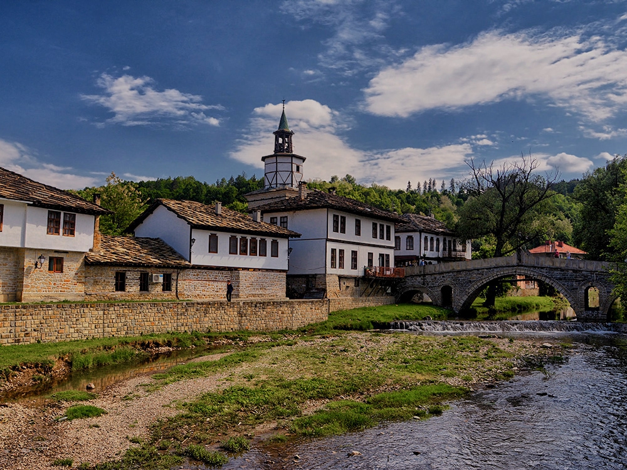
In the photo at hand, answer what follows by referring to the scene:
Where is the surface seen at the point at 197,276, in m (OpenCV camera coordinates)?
(-7.09, 2.54, 29.99)

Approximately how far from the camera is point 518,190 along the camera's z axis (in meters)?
48.1

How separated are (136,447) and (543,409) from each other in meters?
11.4

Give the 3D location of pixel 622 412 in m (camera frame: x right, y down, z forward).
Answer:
(8.85, 5.10, 14.58)

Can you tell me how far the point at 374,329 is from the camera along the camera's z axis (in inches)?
1262

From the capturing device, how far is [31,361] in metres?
17.0

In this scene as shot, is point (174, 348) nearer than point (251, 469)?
No

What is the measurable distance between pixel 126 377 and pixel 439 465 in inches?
461

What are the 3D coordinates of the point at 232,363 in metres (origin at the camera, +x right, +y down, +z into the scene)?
(-3.18, 5.06, 19.49)

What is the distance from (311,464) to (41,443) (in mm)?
6045

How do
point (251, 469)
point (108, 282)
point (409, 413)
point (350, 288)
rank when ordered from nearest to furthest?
point (251, 469) < point (409, 413) < point (108, 282) < point (350, 288)

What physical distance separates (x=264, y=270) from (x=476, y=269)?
18156 millimetres

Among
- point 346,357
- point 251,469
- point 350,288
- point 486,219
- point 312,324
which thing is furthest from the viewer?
point 486,219

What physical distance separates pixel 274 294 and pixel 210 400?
2023 cm

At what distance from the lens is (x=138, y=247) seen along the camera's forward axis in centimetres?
2903

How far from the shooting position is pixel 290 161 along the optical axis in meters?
55.3

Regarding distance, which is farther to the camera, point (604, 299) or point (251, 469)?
point (604, 299)

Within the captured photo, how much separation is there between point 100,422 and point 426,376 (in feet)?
36.8

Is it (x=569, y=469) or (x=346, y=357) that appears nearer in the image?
(x=569, y=469)

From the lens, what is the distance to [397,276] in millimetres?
41190

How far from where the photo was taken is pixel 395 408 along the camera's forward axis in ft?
46.7

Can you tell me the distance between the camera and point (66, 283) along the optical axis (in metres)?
24.2

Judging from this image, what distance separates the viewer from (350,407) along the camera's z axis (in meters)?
14.1
